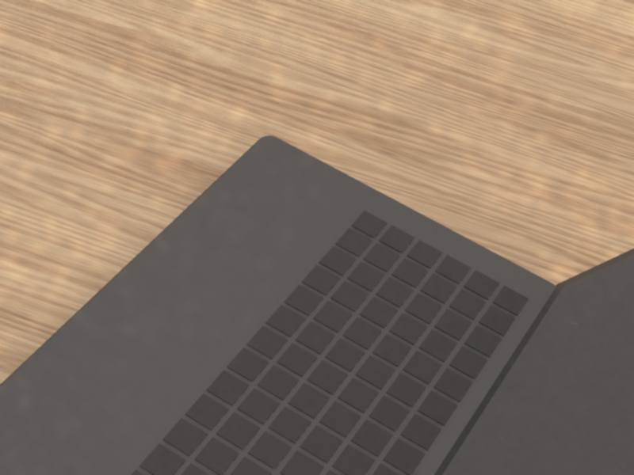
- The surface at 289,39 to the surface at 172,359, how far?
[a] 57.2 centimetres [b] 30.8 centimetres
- b
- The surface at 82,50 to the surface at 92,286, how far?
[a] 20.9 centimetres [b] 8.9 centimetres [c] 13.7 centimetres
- a
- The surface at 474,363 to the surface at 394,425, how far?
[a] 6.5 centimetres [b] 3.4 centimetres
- a
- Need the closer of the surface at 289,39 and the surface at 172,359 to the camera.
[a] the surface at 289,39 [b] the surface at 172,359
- b
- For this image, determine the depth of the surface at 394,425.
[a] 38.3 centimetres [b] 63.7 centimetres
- b
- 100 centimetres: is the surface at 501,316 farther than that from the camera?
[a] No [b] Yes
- a
